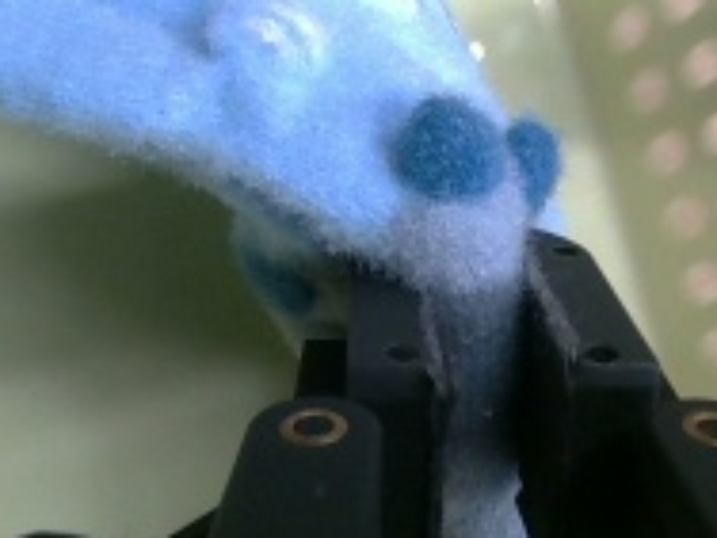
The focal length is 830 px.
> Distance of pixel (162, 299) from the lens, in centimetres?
15.4
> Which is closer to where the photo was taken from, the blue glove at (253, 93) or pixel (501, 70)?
blue glove at (253, 93)
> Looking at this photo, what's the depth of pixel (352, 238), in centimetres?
8.7
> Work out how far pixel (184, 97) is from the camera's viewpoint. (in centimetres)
8.2
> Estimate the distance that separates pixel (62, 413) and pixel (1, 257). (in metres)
0.029
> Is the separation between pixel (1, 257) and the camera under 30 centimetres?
yep
